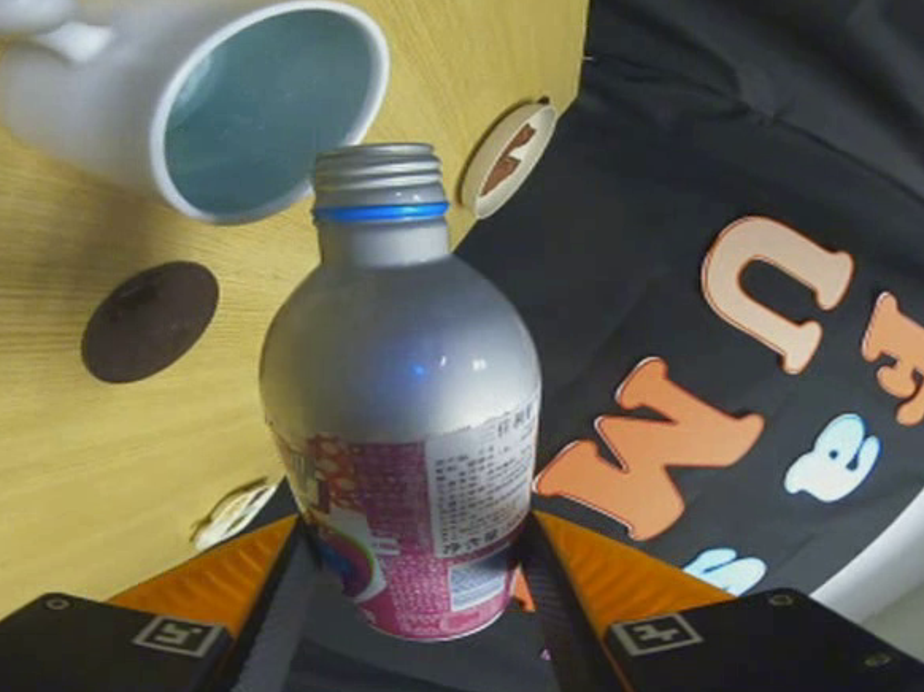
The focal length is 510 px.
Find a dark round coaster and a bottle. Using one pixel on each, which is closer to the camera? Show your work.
Dark round coaster: at (151, 321), depth ~ 28.6 cm
Bottle: at (399, 383), depth ~ 9.8 cm
Depths: 9.8 < 28.6
Closer: bottle
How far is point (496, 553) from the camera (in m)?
0.13
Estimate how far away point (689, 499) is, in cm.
74.2
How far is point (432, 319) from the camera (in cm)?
10.2
